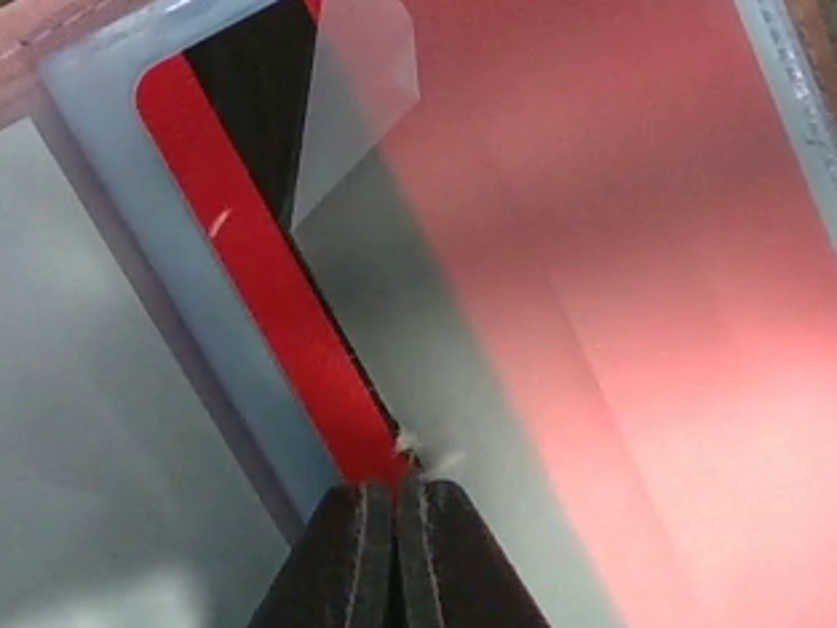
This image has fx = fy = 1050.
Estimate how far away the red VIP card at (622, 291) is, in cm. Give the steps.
Actual size: about 5.2 cm
Edge pixels: (332, 447), (811, 191)
Size in the image = sqrt((811 - 332)^2 + (447 - 191)^2) = 543 px
Depth = focal length * actual size / size in the image = 1050 * 5.2 / 543 = 10.1 cm
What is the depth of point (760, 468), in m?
0.104
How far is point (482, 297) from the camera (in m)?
0.094
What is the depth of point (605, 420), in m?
0.099
